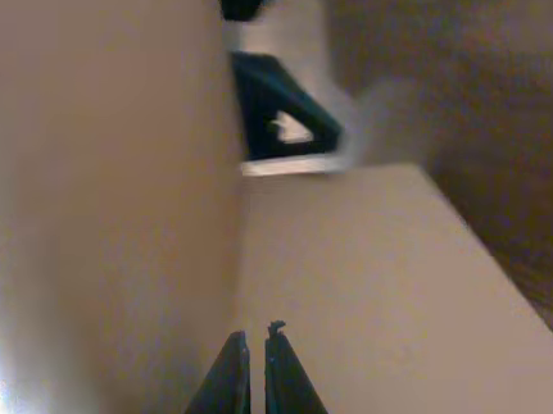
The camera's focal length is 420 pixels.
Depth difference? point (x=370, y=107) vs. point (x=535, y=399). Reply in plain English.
152 mm, approximately.
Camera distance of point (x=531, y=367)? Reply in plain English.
The depth is 130 mm.
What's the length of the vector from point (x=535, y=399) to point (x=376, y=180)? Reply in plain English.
The distance is about 125 mm.
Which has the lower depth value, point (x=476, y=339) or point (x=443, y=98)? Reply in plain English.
That would be point (x=476, y=339).
